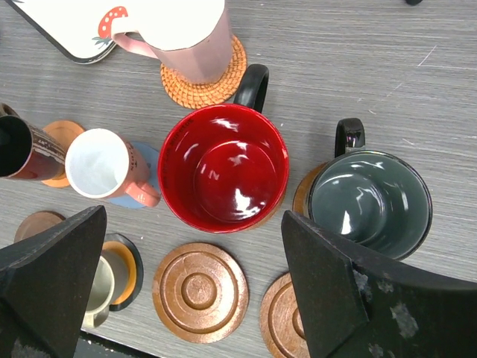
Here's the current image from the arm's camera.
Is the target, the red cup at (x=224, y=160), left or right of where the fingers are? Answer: Right
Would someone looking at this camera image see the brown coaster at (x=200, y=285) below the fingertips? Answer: Yes
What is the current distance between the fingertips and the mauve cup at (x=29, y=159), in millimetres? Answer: 248 mm
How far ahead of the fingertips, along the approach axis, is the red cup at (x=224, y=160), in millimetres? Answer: 158 mm
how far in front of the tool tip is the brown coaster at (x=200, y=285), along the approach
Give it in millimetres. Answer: 56 mm
